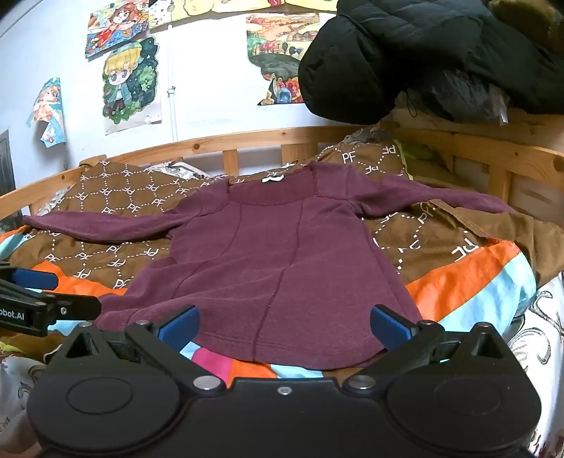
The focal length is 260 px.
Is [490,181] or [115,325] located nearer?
[115,325]

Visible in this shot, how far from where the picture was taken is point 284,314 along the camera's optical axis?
9.53 inches

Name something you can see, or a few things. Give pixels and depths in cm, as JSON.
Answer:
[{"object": "black padded jacket", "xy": [423, 53], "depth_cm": 31.6}, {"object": "wooden bed rail", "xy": [247, 139], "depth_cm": 78.4}]

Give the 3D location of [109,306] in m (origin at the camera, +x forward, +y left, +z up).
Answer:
(0.265, 0.216, -0.077)

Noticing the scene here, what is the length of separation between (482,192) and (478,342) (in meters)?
0.514

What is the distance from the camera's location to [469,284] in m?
0.198

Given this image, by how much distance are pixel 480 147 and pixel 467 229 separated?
282 mm

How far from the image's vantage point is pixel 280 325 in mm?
232

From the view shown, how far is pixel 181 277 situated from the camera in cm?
33.1

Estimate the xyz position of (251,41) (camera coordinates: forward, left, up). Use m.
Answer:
(0.698, 0.116, 0.688)

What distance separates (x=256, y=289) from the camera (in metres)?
0.284

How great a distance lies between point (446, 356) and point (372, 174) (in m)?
0.528

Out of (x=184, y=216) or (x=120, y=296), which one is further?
(x=184, y=216)

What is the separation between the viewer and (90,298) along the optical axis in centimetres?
15.3

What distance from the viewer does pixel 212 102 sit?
782 mm

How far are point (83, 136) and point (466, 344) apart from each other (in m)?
1.208

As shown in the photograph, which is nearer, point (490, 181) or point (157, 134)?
point (490, 181)

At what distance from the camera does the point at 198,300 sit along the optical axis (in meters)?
0.253
